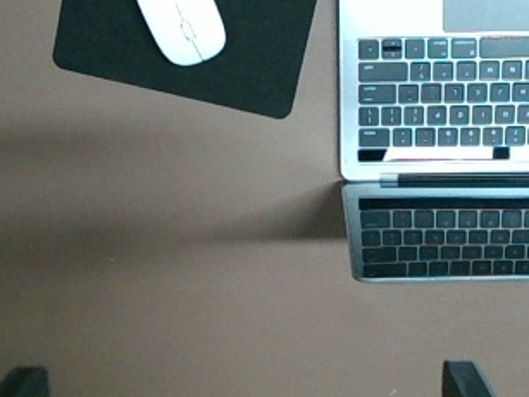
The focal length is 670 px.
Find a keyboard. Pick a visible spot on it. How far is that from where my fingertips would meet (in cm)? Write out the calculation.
Where the fingertips would meet: at (249, 379), depth ≈ 16.4 cm
Keyboard: at (441, 92), depth ≈ 55.0 cm
Ahead = object depth − fingertip depth = 55.0 − 16.4 = 38.6 cm
Right of the fingertips ≈ 13.4 cm
Down from the fingertips ≈ -9.0 cm
Straight-line distance = √(ahead² + right² + down²) = √(38.6² + 13.4² + (-9.0)²) = 41.8 cm
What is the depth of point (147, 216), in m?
0.580
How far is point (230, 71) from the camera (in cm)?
55.7
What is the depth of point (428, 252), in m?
0.406
